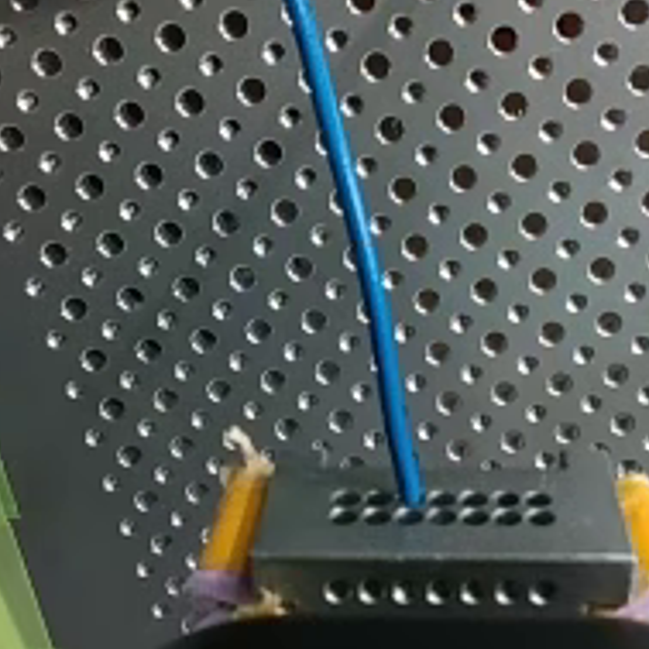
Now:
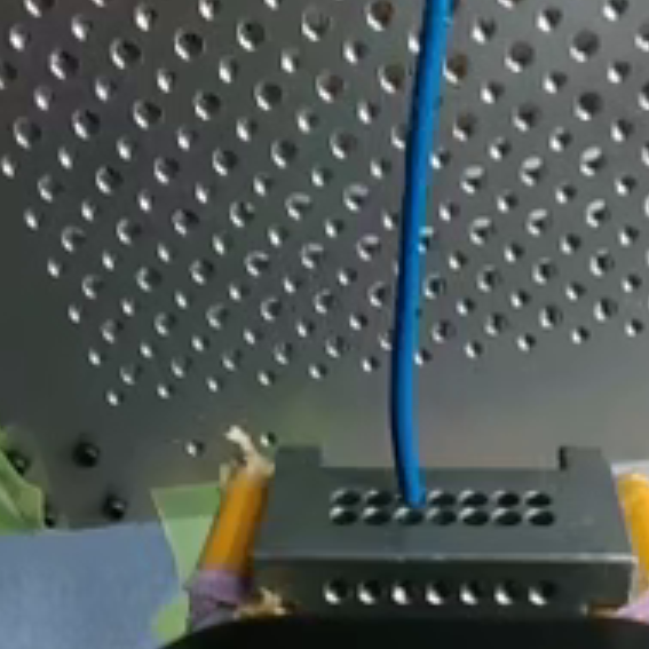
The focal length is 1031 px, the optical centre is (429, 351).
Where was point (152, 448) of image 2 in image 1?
out of view
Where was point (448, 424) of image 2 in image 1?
out of view
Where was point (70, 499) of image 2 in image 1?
out of view
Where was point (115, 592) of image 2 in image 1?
out of view
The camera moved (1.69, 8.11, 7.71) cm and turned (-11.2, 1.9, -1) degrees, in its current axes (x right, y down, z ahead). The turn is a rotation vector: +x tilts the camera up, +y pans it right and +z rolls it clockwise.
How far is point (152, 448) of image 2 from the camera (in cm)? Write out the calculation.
Same point in image 1: out of view, so can't triangulate
Estimated depth ~ 41.8 cm
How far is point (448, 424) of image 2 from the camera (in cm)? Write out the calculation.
Same point in image 1: out of view, so can't triangulate
Estimated depth ~ 41.1 cm
